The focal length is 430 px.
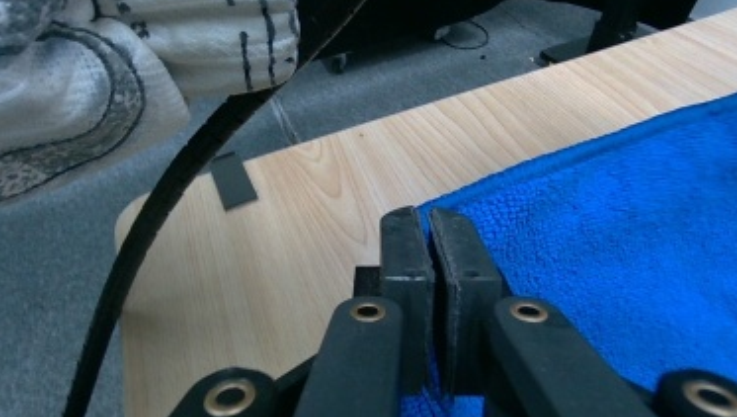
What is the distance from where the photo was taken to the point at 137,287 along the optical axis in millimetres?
229

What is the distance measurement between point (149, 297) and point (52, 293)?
94.7 cm

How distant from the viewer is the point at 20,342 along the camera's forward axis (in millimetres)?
886

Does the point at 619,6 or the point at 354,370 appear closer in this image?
the point at 354,370

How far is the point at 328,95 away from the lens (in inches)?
55.41

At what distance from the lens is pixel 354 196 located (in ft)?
0.86

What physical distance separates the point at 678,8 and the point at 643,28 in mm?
108

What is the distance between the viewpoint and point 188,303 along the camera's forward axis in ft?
0.72

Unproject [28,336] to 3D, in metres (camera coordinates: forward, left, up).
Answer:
(0.894, 0.694, -0.263)

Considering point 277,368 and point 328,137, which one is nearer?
point 277,368

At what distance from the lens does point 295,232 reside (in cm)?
24.6

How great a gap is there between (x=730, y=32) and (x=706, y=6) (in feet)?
4.45

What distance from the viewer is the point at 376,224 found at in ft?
0.80

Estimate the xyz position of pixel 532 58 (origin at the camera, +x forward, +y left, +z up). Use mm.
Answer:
(1478, -572, 523)

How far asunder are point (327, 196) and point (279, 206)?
2.9cm

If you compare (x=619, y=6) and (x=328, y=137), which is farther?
(x=619, y=6)

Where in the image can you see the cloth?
[658,226]

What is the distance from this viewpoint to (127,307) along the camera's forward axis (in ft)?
0.73
